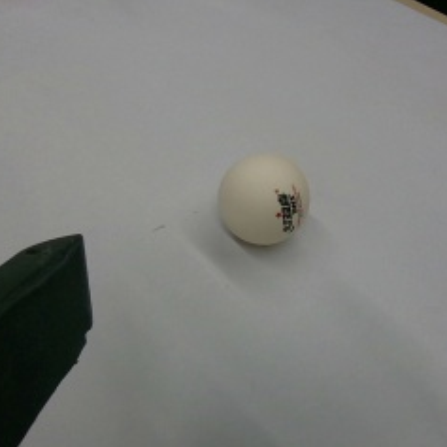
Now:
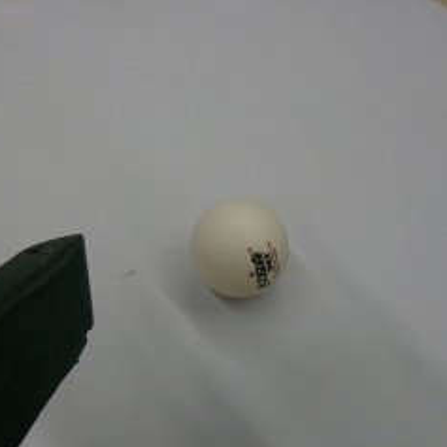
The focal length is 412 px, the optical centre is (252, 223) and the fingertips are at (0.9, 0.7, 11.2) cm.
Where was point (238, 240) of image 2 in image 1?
[264, 188]
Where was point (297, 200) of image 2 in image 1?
[311, 172]
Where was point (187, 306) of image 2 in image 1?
[214, 255]
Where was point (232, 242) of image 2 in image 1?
[258, 191]
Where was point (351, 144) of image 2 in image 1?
[358, 128]
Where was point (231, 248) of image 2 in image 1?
[256, 197]
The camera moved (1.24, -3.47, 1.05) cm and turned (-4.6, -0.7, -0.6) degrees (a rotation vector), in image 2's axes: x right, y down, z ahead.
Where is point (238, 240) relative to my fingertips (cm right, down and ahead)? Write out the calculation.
Match in image 1: (264, 188)
Lens distortion: small
With the camera's turn undone = (264, 188) rotated by (4.6, 0.7, 0.6) degrees = (270, 155)
Shift in y = 155 − 240 = -85 px
Pixels from centre = 155 − 223 = -68 px
Depth = (focal length × move down − pixels from centre × move ahead) ÷ shift = (412 × (-3.47) − (-68) × 1.05) ÷ (-85) = (-1429.64 − (-71.4)) ÷ (-85) = -1358.24 ÷ (-85) = 16.0 cm
Right of the camera = (x − centre x) × depth ÷ focal length = (238 − 252) × 16.0 ÷ 412 = -0.5 cm
Down from the camera = (y − centre y) × depth ÷ focal length = (240 − 223) × 16.0 ÷ 412 = 0.7 cm
Offset = (right, down, depth) − fingertips = (-0.5, 0.7, 16.0) − (0.9, 0.7, 11.2) = (-1.4, 0.0, 4.8) cm
Would the fingertips close on that exact spot? no
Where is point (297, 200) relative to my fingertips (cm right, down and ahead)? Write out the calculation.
Match in image 1: (311, 172)
Lens distortion: small
With the camera's turn undone = (311, 172) rotated by (4.6, 0.7, 0.6) degrees = (318, 139)
Shift in y = 139 − 200 = -61 px
Pixels from centre = 139 − 223 = -84 px
Depth = (focal length × move down − pixels from centre × move ahead) ÷ shift = (412 × (-3.47) − (-84) × 1.05) ÷ (-61) = (-1429.64 − (-88.2)) ÷ (-61) = -1341.44 ÷ (-61) = 22.0 cm
Right of the camera = (x − centre x) × depth ÷ focal length = (297 − 252) × 22.0 ÷ 412 = 2.4 cm
Down from the camera = (y − centre y) × depth ÷ focal length = (200 − 223) × 22.0 ÷ 412 = -1.2 cm
Offset = (right, down, depth) − fingertips = (2.4, -1.2, 22.0) − (0.9, 0.7, 11.2) = (1.5, -1.9, 10.8) cm
Would the fingertips close on that exact spot? no
